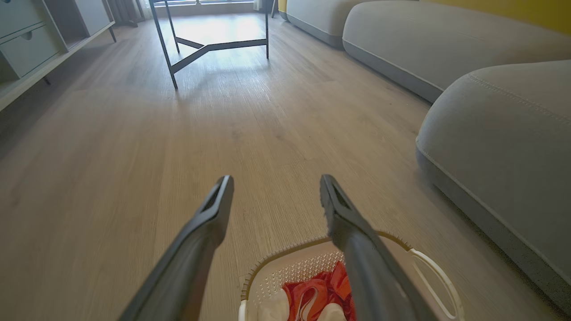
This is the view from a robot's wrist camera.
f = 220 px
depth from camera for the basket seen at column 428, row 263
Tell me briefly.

Around 329mm.

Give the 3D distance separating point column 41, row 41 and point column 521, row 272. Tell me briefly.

Estimated: 1992mm.

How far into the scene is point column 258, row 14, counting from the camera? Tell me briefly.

2794mm or so.

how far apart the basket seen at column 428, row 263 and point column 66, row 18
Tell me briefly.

2114mm

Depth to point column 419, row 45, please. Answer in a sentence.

It's 978mm away.

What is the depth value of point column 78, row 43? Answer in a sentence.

It's roughly 1248mm from the lens.

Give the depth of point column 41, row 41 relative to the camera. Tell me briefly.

Maybe 997mm.

